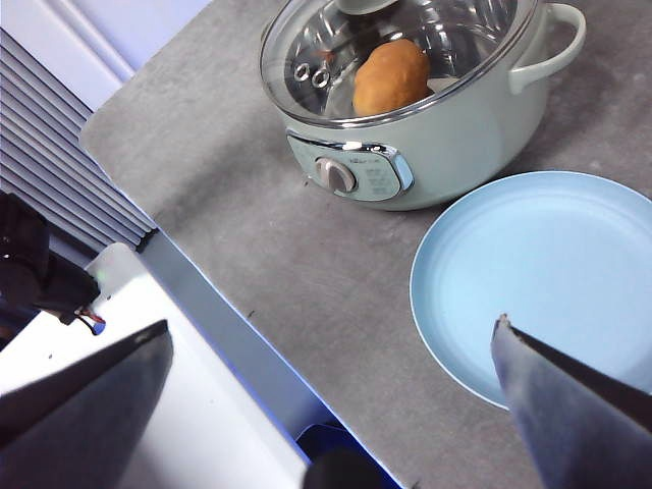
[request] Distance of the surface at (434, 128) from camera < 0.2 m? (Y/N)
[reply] N
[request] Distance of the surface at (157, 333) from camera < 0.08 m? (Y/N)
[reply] N
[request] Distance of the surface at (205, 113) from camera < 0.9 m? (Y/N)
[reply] Y
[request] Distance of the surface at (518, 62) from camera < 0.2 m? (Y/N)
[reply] N
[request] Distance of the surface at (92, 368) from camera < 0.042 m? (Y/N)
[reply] N
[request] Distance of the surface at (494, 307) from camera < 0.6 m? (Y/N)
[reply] Y
